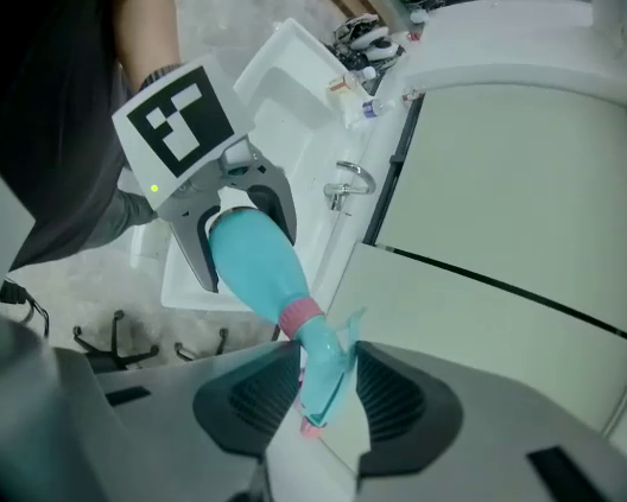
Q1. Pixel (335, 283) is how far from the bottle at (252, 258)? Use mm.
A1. 1417 mm.

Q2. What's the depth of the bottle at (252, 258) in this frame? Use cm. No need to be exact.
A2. 15 cm.

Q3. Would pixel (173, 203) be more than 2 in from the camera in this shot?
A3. Yes.

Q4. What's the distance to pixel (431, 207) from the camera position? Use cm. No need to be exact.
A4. 111 cm.

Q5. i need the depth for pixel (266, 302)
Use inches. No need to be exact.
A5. 6 in.

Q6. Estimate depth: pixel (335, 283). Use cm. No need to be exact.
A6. 152 cm.

